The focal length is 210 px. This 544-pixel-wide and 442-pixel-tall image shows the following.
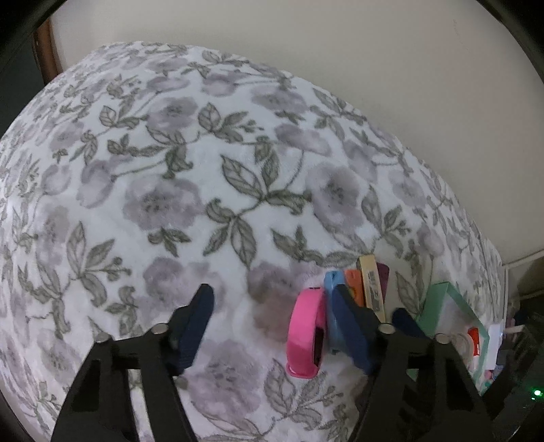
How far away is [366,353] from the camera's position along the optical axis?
67 mm

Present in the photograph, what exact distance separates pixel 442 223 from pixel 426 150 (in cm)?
13.7

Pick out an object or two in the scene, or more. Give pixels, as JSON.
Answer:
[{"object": "blue block", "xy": [332, 286]}, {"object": "pink band", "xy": [306, 326]}]

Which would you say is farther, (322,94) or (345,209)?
(322,94)

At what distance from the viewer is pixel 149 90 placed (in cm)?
20.2

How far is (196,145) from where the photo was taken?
188 millimetres

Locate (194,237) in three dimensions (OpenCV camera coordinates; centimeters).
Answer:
(-6.1, 0.3, 16.2)

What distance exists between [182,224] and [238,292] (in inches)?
2.82

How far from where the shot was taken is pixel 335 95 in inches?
11.15

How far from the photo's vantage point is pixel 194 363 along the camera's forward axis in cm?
13.0

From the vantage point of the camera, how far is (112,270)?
0.442ft

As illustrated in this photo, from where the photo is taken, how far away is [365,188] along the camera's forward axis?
210mm

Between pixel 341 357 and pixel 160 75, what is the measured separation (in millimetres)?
424

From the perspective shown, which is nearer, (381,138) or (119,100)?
(119,100)

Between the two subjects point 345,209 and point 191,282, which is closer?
point 191,282

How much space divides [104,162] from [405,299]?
0.36 metres

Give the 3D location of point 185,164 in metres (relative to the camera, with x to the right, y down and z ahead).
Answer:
(-0.081, -0.066, 0.179)

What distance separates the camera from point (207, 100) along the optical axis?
21.2 cm
